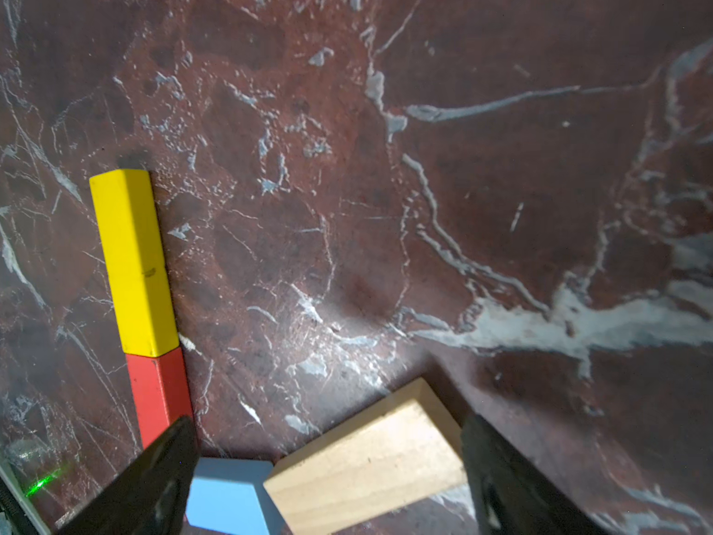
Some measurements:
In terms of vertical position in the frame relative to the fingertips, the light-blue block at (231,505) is further down.
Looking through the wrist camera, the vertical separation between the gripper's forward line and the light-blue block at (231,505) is 8.5 centimetres down.
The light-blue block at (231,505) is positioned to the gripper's left.
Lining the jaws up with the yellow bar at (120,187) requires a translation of 10.3 centimetres to the left and 4.6 centimetres up.
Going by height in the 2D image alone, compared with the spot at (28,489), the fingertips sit higher.
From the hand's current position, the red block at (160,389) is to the left.
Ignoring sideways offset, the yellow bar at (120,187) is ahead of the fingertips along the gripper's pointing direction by 8.7 centimetres.
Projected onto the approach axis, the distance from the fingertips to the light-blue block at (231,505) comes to 2.3 centimetres.
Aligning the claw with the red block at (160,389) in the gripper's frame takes 8.9 centimetres to the left and 4.6 centimetres down.
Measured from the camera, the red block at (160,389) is 16.4 centimetres away.
